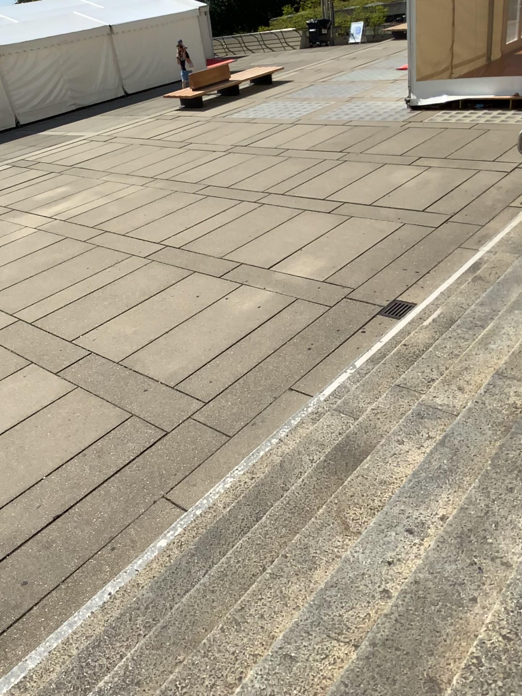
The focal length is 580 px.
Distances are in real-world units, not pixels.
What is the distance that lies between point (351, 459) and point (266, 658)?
128 centimetres

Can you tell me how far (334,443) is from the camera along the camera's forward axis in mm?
3371

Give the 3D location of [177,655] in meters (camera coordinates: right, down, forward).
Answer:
(-0.33, 1.24, 2.27)

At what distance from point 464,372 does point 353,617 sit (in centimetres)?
180

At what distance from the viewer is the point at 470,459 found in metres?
2.46

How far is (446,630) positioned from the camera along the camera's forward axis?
177 centimetres

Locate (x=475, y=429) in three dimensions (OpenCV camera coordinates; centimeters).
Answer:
(100, 41, 268)

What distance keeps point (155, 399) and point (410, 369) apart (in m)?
2.02

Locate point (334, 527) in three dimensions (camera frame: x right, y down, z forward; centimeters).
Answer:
(33, 83, 255)

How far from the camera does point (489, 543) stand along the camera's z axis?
2.00 m

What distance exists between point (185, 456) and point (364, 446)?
52.8 inches

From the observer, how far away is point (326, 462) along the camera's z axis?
10.4 feet

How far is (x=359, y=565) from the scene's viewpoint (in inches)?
86.2

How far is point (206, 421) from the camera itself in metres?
4.24

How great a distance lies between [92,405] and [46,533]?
1.26 m

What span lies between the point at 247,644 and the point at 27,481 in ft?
7.73

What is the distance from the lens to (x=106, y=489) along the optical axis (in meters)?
3.75

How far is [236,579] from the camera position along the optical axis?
2.51 metres
